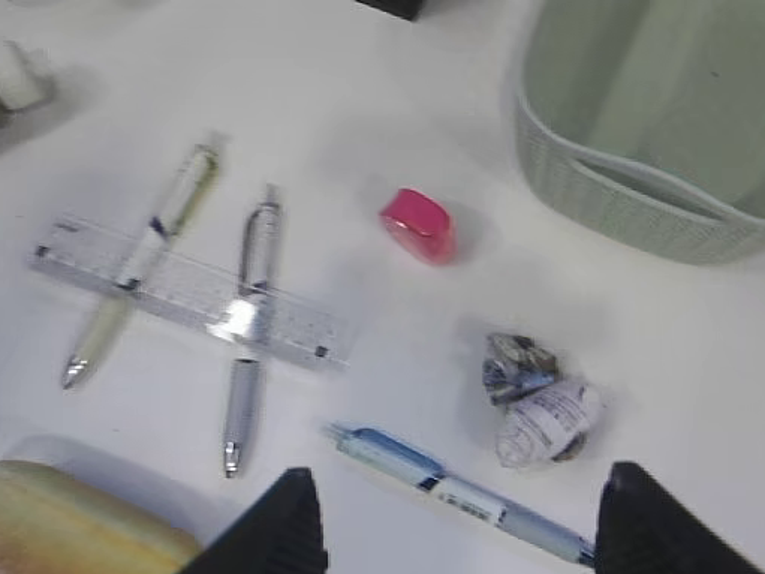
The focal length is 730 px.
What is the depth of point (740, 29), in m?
0.414
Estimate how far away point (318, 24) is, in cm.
41.7
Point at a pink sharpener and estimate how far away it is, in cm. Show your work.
Position in the image: (416, 225)
Endpoints: (391, 199), (454, 254)
Apparent size = sqrt((454 - 391)^2 + (254 - 199)^2) = 84 px
Physical size ≈ 4.2 cm
Distance from the camera = focal length * physical size / apparent size = 730 * 4.2 / 84 = 36.5 cm
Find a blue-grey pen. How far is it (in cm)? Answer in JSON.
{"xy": [458, 495], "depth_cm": 33.9}
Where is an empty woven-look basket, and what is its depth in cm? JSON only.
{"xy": [653, 195], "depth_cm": 30.6}
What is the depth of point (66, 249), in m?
0.370
